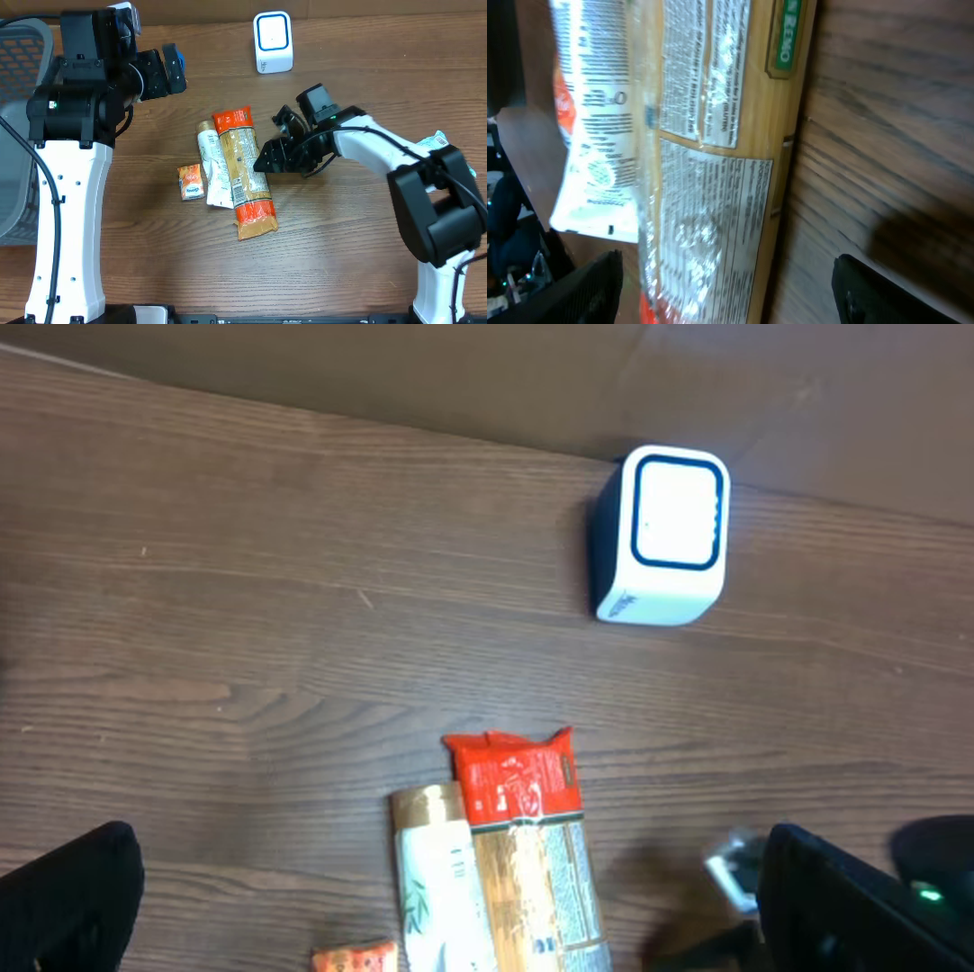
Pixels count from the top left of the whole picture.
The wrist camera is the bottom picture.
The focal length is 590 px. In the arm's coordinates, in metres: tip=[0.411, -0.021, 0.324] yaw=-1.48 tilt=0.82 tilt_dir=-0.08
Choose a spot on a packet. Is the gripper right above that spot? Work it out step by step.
Packet: at (530, 848)
Going straight down, the gripper lands at: (355, 858)
Offset right in the picture ≈ 0.113 m
Offset up in the picture ≈ 0.007 m
Picture right, in the arm's axes = (cos(yaw), sin(yaw)) = (cos(-1.48), sin(-1.48)) = (0.091, -0.996)
Picture up, in the arm's axes = (-sin(yaw), cos(yaw)) = (0.996, 0.091)
Move = offset right · picture right + offset up · picture up = 0.113 · (0.091, -0.996) + 0.007 · (0.996, 0.091) = (0.017, -0.112) m
Target = tip + move = (0.411, -0.021) + (0.017, -0.112) = (0.428, -0.133) m
Length of the move = √(0.017² + (-0.112)²) = 0.113 m
Lined up (within 0.02 m)? 0.113 ≥ 0.02, so no
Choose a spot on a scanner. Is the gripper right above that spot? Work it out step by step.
Scanner: at (666, 533)
Going straight down, the gripper lands at: (355, 858)
Offset right in the picture ≈ 0.218 m
Offset up in the picture ≈ 0.234 m
Picture right, in the arm's axes = (cos(yaw), sin(yaw)) = (cos(-1.48), sin(-1.48)) = (0.091, -0.996)
Picture up, in the arm's axes = (-sin(yaw), cos(yaw)) = (0.996, 0.091)
Move = offset right · picture right + offset up · picture up = 0.218 · (0.091, -0.996) + 0.234 · (0.996, 0.091) = (0.253, -0.196) m
Target = tip + move = (0.411, -0.021) + (0.253, -0.196) = (0.664, -0.217) m
Length of the move = √(0.253² + (-0.196)²) = 0.320 m
Lined up (within 0.02 m)? 0.320 ≥ 0.02, so no
